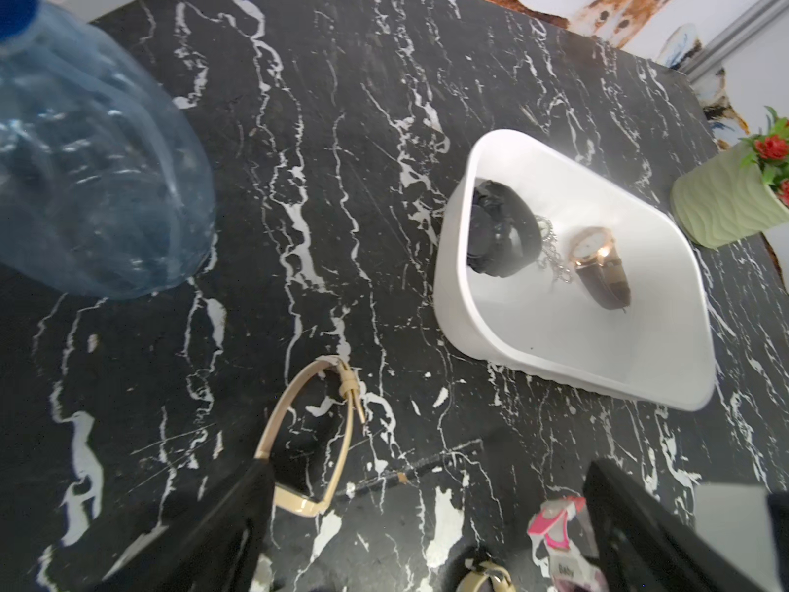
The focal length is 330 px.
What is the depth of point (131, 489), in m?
0.156
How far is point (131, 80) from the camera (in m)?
0.113
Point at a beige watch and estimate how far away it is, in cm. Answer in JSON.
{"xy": [593, 255], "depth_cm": 30.4}
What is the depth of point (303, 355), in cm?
20.3
